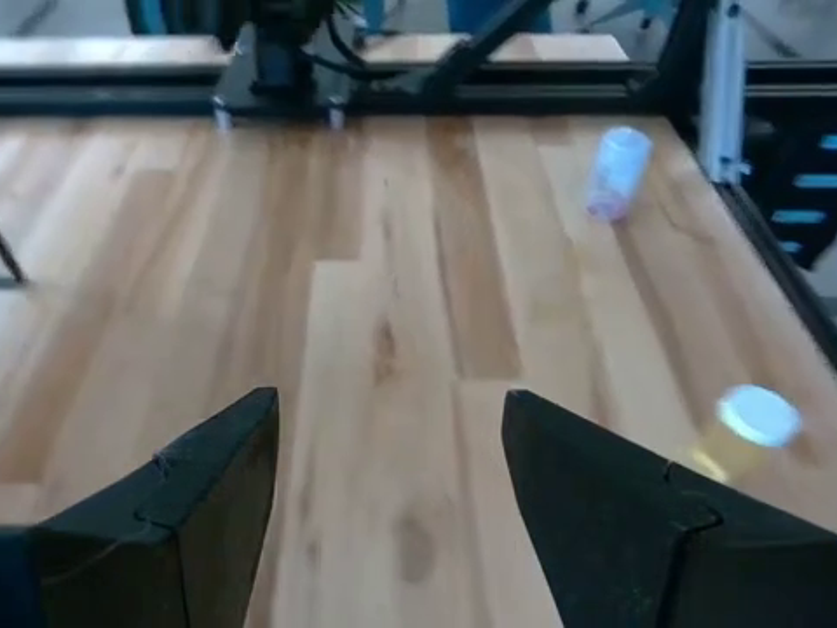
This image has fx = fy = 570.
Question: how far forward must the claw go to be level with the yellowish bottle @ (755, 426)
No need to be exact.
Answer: Roughly 12 centimetres

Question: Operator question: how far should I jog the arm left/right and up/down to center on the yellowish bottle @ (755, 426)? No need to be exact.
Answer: Right: 16 centimetres, down: 7 centimetres

